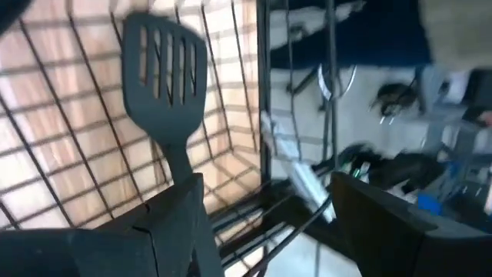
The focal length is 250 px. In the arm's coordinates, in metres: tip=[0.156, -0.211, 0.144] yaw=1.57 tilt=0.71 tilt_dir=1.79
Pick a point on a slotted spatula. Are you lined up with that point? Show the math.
Slotted spatula: pixel (163, 70)
Going straight down, the gripper lands at: (152, 136)
Gap right in the image ≈ 0.018 m
Gap up in the image ≈ 0.058 m
Image right, in the arm's axes = (cos(yaw), sin(yaw)) = (cos(1.57), sin(1.57)) = (0.001, 1.000)
Image up, in the arm's axes = (-sin(yaw), cos(yaw)) = (-1.000, 0.001)
Move = gap right × image right + gap up × image up = 0.018 × (0.001, 1.000) + 0.058 × (-1.000, 0.001) = (-0.058, 0.018) m
New position = tip + move = (0.156, -0.211) + (-0.058, 0.018) = (0.098, -0.193) m
Length of the move = √((-0.058)² + 0.018²) = 0.061 m
Lined up (within 0.02 m)? 0.061 ≥ 0.02, so no
